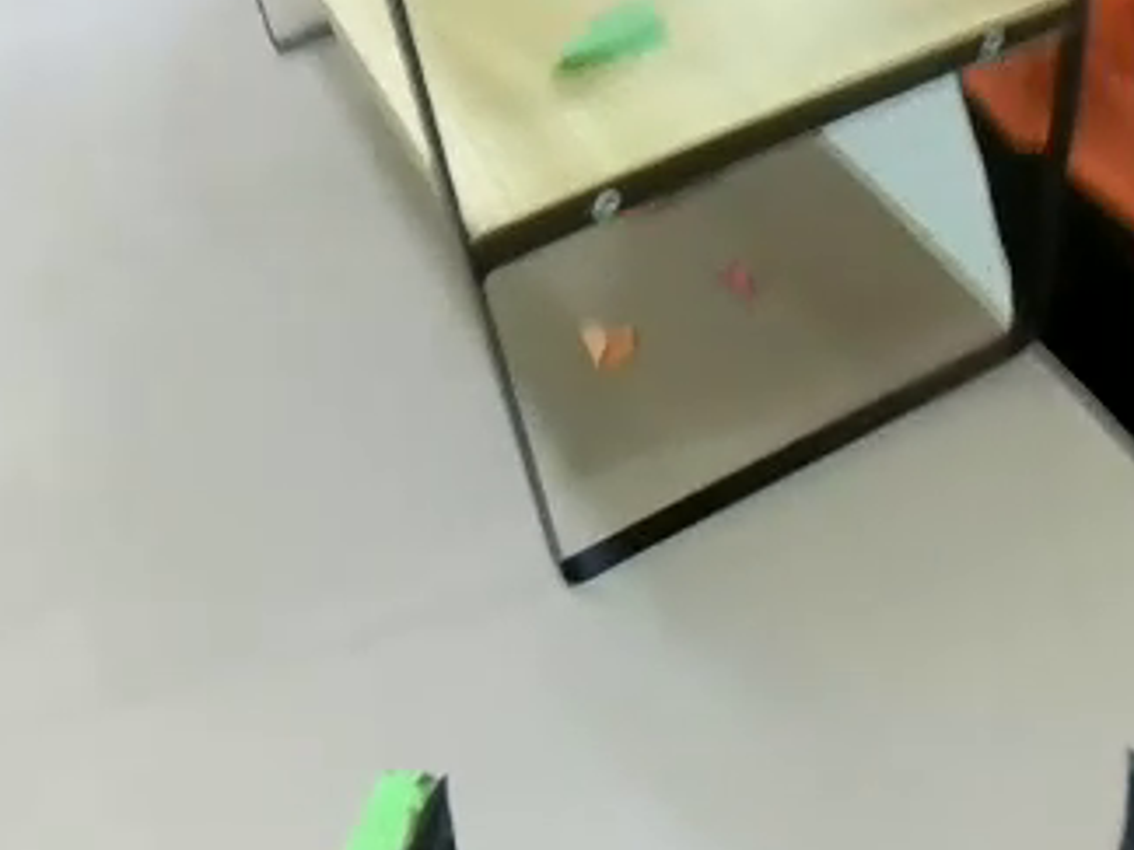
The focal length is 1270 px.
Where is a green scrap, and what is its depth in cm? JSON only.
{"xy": [628, 29], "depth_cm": 36.7}
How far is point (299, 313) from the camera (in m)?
0.54
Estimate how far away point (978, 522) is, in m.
0.44
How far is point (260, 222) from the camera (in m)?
0.58
